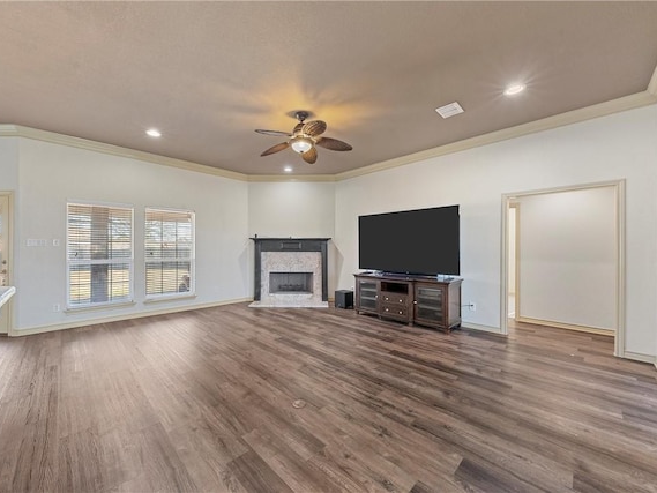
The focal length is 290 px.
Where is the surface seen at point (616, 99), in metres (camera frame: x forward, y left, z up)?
(3.39, -3.23, 1.66)

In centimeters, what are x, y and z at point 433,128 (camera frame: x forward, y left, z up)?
(412, -147, 167)

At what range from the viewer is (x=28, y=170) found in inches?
156

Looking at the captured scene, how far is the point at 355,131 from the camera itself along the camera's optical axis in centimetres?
415

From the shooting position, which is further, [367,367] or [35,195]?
[35,195]

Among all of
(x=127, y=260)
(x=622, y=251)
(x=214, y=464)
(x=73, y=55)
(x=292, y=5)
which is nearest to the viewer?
(x=214, y=464)

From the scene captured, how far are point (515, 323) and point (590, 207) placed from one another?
6.93 ft

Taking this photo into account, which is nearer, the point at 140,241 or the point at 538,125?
the point at 538,125

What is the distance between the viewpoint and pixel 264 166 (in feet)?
19.3

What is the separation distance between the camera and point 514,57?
2594 mm

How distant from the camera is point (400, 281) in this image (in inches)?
190

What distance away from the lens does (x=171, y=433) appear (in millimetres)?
1921

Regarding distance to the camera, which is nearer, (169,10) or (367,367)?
(169,10)

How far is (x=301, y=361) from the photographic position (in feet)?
10.4

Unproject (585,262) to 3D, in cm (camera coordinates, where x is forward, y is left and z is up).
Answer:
(456, -392, -25)

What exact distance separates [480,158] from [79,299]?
6.72 metres

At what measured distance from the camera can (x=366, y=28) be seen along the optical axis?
2.20m

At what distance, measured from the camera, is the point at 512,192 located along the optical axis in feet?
13.8

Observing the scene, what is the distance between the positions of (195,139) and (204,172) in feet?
5.23

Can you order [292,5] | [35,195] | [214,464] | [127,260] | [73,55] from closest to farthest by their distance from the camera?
[214,464] → [292,5] → [73,55] → [35,195] → [127,260]

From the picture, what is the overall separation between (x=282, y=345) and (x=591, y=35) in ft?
13.8

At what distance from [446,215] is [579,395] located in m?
2.70

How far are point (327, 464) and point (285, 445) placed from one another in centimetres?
31
